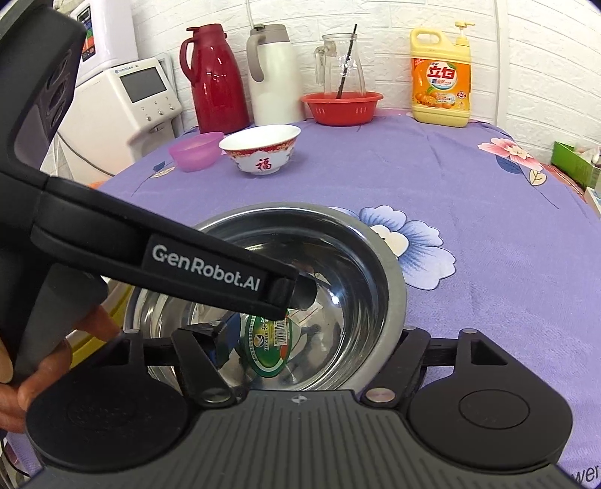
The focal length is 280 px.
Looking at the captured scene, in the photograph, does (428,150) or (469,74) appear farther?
(469,74)

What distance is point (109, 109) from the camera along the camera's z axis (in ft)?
1.867

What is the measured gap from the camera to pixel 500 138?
1.487 ft

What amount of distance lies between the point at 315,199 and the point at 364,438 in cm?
27.2

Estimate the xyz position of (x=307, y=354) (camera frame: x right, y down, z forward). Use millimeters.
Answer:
(3, 53, 129)

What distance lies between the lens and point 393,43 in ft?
1.778

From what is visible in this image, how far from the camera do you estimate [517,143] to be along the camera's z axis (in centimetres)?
58.3

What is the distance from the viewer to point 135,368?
2.36 inches

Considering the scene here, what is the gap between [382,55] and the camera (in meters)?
0.572

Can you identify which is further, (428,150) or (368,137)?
(368,137)

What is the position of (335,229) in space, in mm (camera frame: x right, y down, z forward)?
(18, -8, 148)

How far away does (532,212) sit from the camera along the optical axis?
0.235m

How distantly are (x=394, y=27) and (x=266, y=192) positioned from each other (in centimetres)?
58.3

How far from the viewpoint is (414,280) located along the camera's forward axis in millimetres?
190

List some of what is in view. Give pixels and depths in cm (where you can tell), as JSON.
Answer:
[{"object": "white flask", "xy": [274, 71], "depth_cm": 53.1}, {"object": "red basket", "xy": [341, 107], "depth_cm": 51.7}, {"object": "glass jug", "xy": [339, 64]}, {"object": "yellow detergent bottle", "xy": [440, 79], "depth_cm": 48.0}, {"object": "small pink bowl", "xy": [195, 150], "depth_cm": 39.8}, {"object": "red flask", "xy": [216, 74], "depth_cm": 56.3}]

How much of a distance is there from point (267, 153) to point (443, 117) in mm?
450

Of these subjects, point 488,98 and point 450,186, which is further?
point 488,98

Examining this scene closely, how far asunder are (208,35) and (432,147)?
565mm
